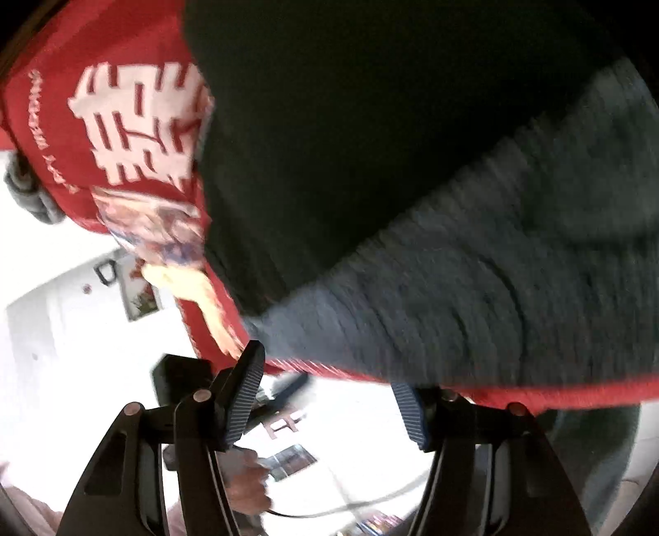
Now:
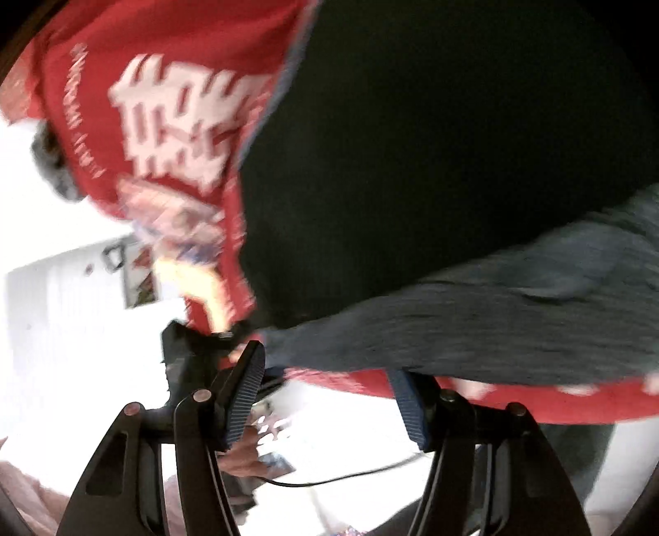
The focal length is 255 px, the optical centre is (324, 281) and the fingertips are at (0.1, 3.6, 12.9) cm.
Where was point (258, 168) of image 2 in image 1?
[212, 155]
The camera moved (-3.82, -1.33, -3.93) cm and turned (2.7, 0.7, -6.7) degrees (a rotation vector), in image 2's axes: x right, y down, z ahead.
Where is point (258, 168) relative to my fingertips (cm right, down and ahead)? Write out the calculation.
In image 1: (212, 155)
Lens distortion: too large to triangulate
Depth by eye ≈ 29.9 cm
Right of the camera ≈ -8.5 cm
Down from the camera ≈ -14.7 cm
Offset = (right, down, depth) − fingertips = (-8.5, -14.7, 29.9) − (0.1, 3.6, 12.9) = (-8.6, -18.3, 17.0) cm
Would the fingertips close on that exact spot? no
